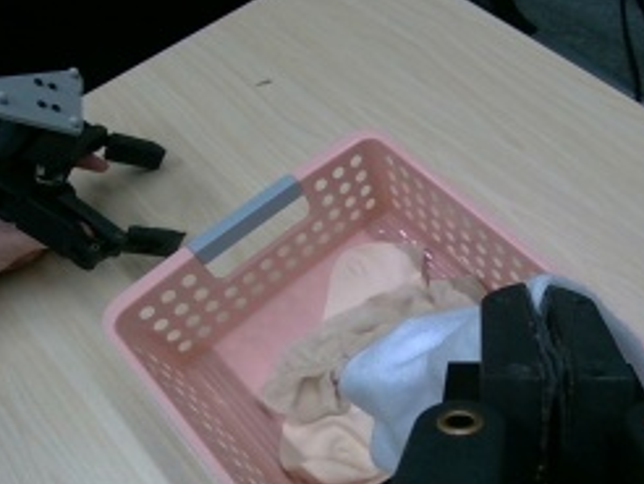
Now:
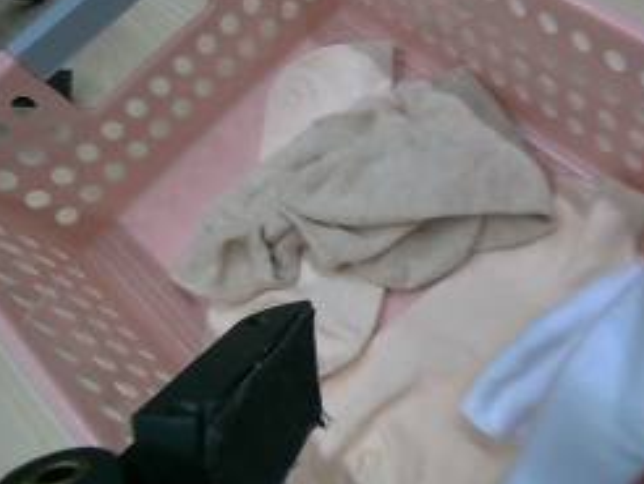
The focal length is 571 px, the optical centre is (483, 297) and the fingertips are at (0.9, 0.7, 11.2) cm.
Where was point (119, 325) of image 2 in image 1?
[221, 430]
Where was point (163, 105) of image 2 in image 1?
[264, 275]
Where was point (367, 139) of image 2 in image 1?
[408, 319]
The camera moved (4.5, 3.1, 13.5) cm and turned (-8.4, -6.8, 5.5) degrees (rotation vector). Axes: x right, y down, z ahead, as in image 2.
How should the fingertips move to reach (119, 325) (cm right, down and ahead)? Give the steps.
In image 1: (221, 430)
Lens distortion: small
Corrected for the turn = (221, 430) rotated by (8.4, 6.8, -5.5) degrees = (313, 360)
Parallax in x = 313 − 119 = 194 px
Pixels from centre = 313 − 483 = -170 px
Depth = (focal length × move right − pixels from centre × move ahead) / parallax = (571 × 4.5 − (-170) × 13.5) / 194 = (2569.5 − (-2295)) / 194 = 4864.5 / 194 = 25.1 cm
Right of the camera ≈ -16.2 cm
Down from the camera ≈ 1.3 cm
From the fingertips = (right, down, depth) − fingertips = (-16.2, 1.3, 25.1) − (0.9, 0.7, 11.2) = (-17.1, 0.6, 13.9) cm
Is that point where the fingertips would close? no
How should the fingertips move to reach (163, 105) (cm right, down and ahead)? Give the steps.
In image 1: (264, 275)
Lens distortion: small
Corrected for the turn = (264, 275) rotated by (8.4, 6.8, -5.5) degrees = (331, 210)
Parallax in x = 331 − 163 = 168 px
Pixels from centre = 331 − 483 = -152 px
Depth = (focal length × move right − pixels from centre × move ahead) / parallax = (571 × 4.5 − (-152) × 13.5) / 168 = (2569.5 − (-2052)) / 168 = 4621.5 / 168 = 27.5 cm
Right of the camera = (x − centre x) × depth / focal length = (163 − 483) × 27.5 / 571 = -15.4 cm
Down from the camera = (y − centre y) × depth / focal length = (105 − 297) × 27.5 / 571 = -9.2 cm
From the fingertips = (right, down, depth) − fingertips = (-15.4, -9.2, 27.5) − (0.9, 0.7, 11.2) = (-16.3, -9.9, 16.3) cm
Is that point where the fingertips would close? no
